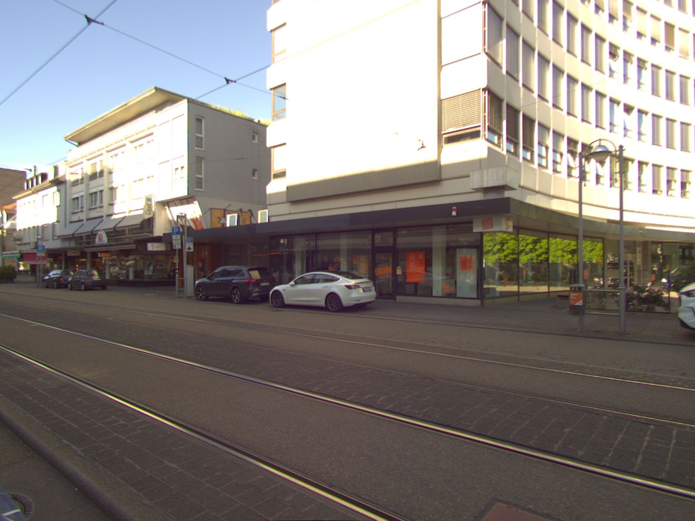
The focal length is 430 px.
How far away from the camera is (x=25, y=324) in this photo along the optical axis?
10.4 metres

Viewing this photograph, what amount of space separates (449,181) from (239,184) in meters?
19.4

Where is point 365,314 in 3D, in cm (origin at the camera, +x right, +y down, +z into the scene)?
(60, 174, 1441)

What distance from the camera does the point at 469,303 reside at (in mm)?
16823

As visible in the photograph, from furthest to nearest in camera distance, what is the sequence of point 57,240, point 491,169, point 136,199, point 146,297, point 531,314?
point 57,240, point 136,199, point 146,297, point 491,169, point 531,314

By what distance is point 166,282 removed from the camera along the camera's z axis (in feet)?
109

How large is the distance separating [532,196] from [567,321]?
31.1ft

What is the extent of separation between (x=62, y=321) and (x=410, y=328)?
8953mm

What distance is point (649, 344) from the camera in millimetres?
8714

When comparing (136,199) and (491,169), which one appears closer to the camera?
(491,169)

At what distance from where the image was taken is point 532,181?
1997cm

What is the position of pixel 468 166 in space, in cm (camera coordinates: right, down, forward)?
(460, -348, 1679)

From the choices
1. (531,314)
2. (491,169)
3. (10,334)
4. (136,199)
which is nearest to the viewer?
(10,334)

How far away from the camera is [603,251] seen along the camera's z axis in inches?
1025

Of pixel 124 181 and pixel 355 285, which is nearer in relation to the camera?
pixel 355 285

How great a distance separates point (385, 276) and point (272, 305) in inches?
201

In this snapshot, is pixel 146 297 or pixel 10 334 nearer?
pixel 10 334

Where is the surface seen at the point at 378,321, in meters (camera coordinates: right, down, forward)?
(0.86, 1.69, 12.33)

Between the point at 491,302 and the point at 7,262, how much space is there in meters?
64.7

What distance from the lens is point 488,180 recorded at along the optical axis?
48.2 feet

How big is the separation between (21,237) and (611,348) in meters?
63.2

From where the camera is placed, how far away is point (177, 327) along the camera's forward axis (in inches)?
382

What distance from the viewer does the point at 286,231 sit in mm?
21254
